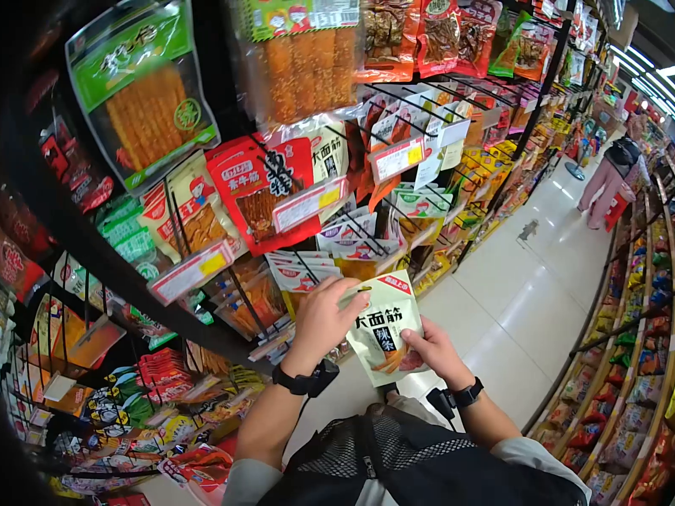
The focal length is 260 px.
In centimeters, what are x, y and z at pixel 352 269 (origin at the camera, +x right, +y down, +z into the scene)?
(4.3, 4.8, 77.5)

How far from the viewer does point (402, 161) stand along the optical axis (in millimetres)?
330

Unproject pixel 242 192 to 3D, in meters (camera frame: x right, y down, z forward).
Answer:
(-0.176, -0.109, 0.445)

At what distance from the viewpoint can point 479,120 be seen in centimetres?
70.0

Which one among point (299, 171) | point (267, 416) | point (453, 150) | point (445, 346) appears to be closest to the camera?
point (267, 416)

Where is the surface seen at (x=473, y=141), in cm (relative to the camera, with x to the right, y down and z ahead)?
(47.8, -40.7, 77.6)

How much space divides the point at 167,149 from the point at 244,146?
16.2 cm

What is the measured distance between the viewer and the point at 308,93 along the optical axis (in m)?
0.277

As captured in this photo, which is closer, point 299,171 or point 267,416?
point 267,416

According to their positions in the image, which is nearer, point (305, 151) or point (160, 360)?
point (305, 151)

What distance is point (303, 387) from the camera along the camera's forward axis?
13.83 inches

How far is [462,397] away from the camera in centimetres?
37.1

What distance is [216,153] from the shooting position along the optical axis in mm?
425

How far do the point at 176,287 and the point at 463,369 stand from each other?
17.46 inches

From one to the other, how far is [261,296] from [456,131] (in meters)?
0.605

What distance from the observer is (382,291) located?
40.8 cm

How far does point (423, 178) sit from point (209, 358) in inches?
29.59

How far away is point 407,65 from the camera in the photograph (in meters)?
0.394

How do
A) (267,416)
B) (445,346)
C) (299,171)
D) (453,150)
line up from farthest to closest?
(453,150) → (299,171) → (445,346) → (267,416)

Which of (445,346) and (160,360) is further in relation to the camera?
(160,360)

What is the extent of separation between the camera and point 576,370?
1048 mm

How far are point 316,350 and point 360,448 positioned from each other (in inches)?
6.09

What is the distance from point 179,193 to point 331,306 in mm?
327
